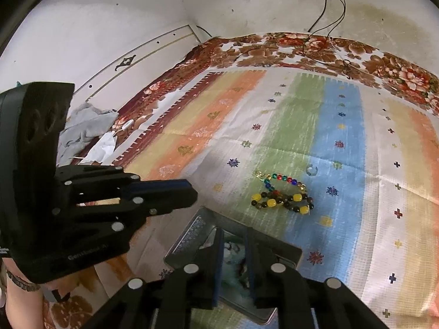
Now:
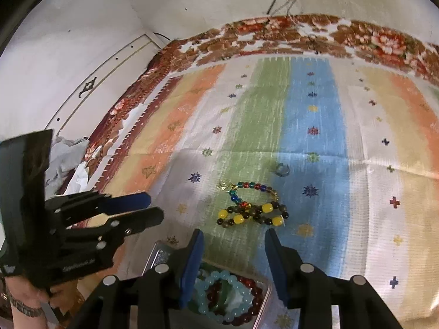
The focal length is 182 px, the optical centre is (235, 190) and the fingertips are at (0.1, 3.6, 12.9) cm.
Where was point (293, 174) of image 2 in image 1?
[320, 175]
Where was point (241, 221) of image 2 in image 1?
[273, 205]
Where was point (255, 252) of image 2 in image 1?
[282, 233]
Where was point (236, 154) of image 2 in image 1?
[273, 151]
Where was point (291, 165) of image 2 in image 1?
[319, 168]
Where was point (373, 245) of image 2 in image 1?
[378, 243]
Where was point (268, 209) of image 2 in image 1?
[298, 198]
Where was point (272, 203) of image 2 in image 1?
[301, 194]
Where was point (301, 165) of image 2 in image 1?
[327, 169]
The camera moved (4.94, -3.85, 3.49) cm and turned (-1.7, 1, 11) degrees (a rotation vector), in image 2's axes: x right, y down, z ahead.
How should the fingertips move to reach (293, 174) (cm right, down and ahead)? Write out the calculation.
In image 1: (320, 175)
Lens distortion: too large to triangulate
Depth ≈ 26.2 cm
Right of the camera ≈ 8.8 cm
Down from the camera ≈ -2.5 cm
Offset = (right, down, depth) − fingertips = (8.8, -2.5, 26.2) − (0.1, 3.6, 12.9) = (8.7, -6.1, 13.3) cm
If I closed now, would that point be between the fingertips? no
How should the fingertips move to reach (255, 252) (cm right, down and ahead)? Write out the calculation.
In image 1: (282, 233)
Lens distortion: small
With the camera's turn undone = (282, 233) rotated by (1.7, -1, -11) degrees = (285, 218)
Shift in y = 218 − 252 = -34 px
Pixels from centre = 218 − 190 = 28 px
Depth = (focal length × move down − pixels from centre × move ahead) ÷ shift = (182 × (-3.85) − 28 × 3.49) ÷ (-34) = (-700.7 − 97.72) ÷ (-34) = -798.42 ÷ (-34) = 23.5 cm
Right of the camera ≈ 2.7 cm
Down from the camera ≈ 8.4 cm
Offset = (right, down, depth) − fingertips = (2.7, 8.4, 23.5) − (0.1, 3.6, 12.9) = (2.6, 4.8, 10.6) cm
If I closed now, would that point be between the fingertips? no
